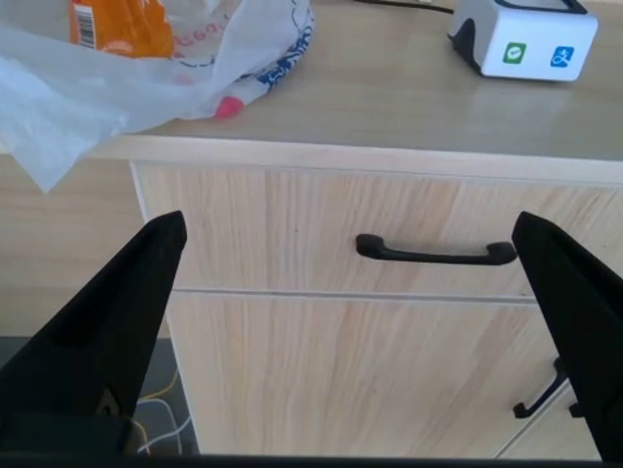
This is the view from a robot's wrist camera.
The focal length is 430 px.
Please report the distance between the lens and the point at <518, 397>. No need to be exact.
The point at <518, 397> appears at a camera distance of 51 centimetres.
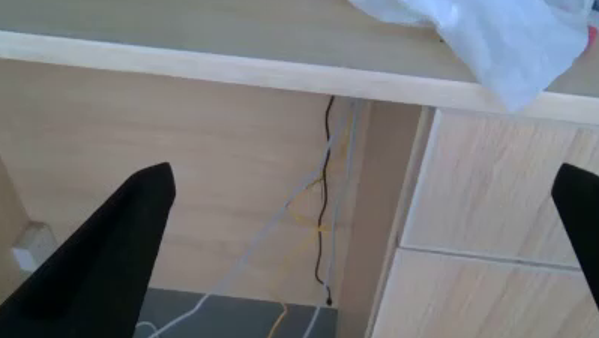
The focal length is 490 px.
Please report the distance between the lens and the point at <541, 235>. No need to be exact.
The point at <541, 235> appears at a camera distance of 36 centimetres.
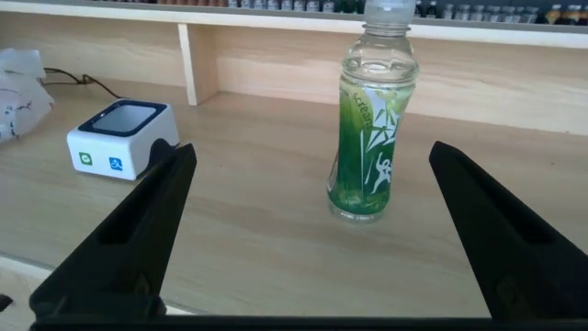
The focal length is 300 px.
Please report the distance between the lens and the point at <344, 166>. No need to be exact.
The point at <344, 166> appears at a camera distance of 30 centimetres.
